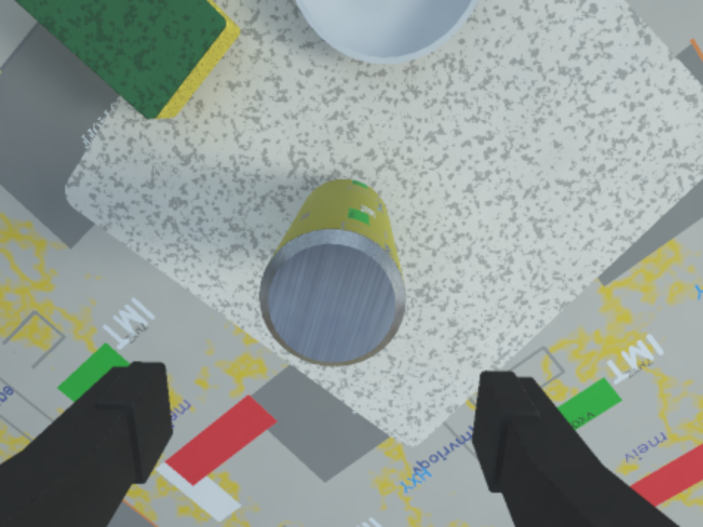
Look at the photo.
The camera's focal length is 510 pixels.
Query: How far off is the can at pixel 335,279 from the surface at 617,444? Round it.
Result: 29 cm
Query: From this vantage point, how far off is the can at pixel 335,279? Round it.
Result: 18 cm
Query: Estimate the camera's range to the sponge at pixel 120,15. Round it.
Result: 24 cm
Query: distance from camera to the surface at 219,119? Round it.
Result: 29 cm
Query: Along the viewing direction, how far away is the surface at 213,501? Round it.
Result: 37 cm
